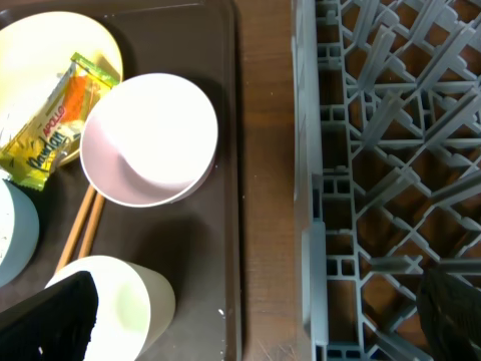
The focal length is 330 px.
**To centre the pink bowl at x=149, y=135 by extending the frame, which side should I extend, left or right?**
left

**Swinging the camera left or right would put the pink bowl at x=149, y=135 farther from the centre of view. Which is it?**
right

